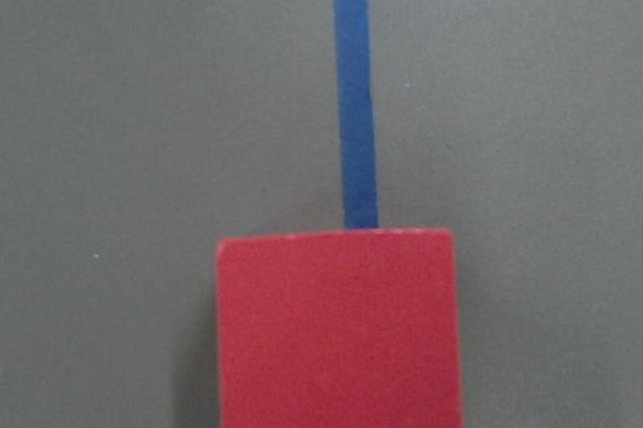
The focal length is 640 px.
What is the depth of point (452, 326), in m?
0.133
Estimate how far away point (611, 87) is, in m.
0.186
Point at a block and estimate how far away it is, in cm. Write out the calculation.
Pixel: (340, 338)
Endpoints: (219, 358), (456, 347)
Span in the image = √((456 − 219)² + (358 − 347)²) = 237 px
Actual span ≈ 4.9 cm
Depth = focal length × actual span / span in the image = 640 × 4.9 / 237 = 13.2 cm
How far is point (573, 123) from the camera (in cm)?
18.5
